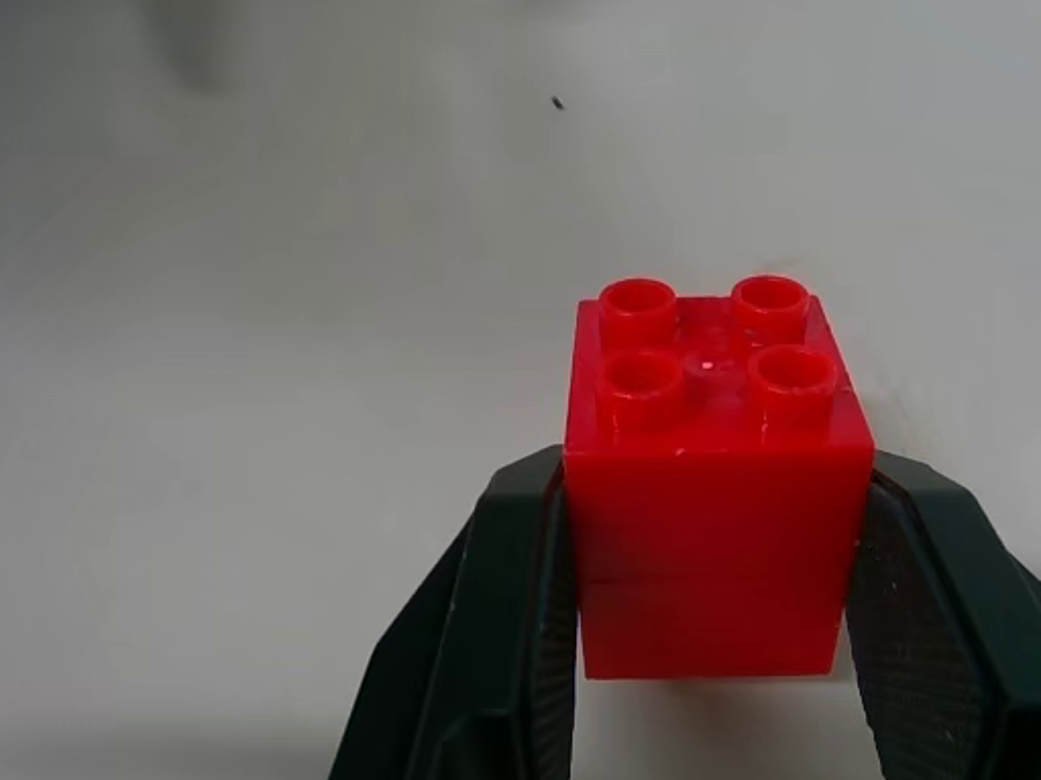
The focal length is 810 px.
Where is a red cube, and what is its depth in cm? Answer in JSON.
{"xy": [716, 428], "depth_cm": 7.9}
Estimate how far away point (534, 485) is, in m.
0.078
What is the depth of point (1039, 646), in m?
0.061
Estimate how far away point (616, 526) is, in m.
0.081
